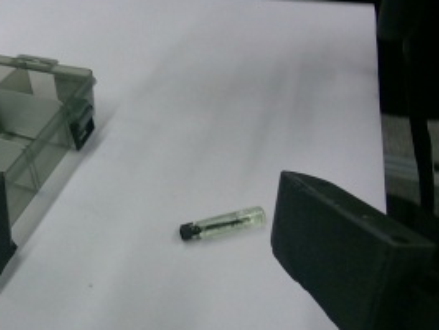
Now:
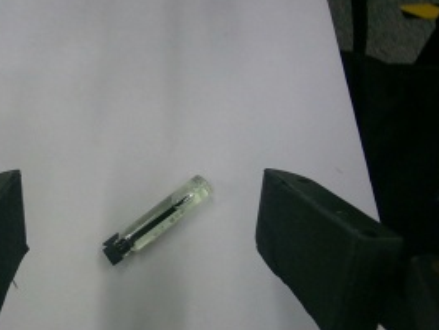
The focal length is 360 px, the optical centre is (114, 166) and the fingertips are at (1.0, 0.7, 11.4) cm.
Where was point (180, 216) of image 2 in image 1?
[241, 229]
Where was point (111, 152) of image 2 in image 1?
[201, 179]
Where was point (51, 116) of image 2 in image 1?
[167, 150]
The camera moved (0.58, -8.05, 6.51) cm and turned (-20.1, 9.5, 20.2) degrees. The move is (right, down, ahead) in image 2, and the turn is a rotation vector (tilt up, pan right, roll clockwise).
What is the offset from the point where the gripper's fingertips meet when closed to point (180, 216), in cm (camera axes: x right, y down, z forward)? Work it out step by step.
In image 1: (241, 229)
Lens distortion: small
With the camera's turn undone = (241, 229) rotated by (20.1, -9.5, -20.2) degrees = (171, 67)
Parallax in y = 67 - 216 = -149 px
Pixels from centre = 67 - 166 = -99 px
Depth = (focal length * move down - pixels from centre * move ahead) / parallax = (360 * (-8.05) - (-99) * 6.51) / (-149) = (-2898 - (-644.49)) / (-149) = -2253.51 / (-149) = 15.1 cm
Right of the camera = (x - centre x) * depth / focal length = (180 - 114) * 15.1 / 360 = 2.8 cm
Down from the camera = (y - centre y) * depth / focal length = (216 - 166) * 15.1 / 360 = 2.1 cm
Offset = (right, down, depth) - fingertips = (2.8, 2.1, 15.1) - (1.0, 0.7, 11.4) = (1.8, 1.4, 3.7) cm
Between the fingers? no
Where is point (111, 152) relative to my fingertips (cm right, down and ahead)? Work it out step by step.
In image 1: (201, 179)
Lens distortion: small
With the camera's turn undone = (201, 179) rotated by (20.1, -9.5, -20.2) degrees = (120, 30)
Parallax in y = 30 - 152 = -122 px
Pixels from centre = 30 - 166 = -136 px
Depth = (focal length * move down - pixels from centre * move ahead) / parallax = (360 * (-8.05) - (-136) * 6.51) / (-122) = (-2898 - (-885.36)) / (-122) = -2012.64 / (-122) = 16.5 cm
Right of the camera = (x - centre x) * depth / focal length = (111 - 114) * 16.5 / 360 = -0.1 cm
Down from the camera = (y - centre y) * depth / focal length = (152 - 166) * 16.5 / 360 = -0.6 cm
Offset = (right, down, depth) - fingertips = (-0.1, -0.6, 16.5) - (1.0, 0.7, 11.4) = (-1.1, -1.3, 5.1) cm
Between the fingers? no
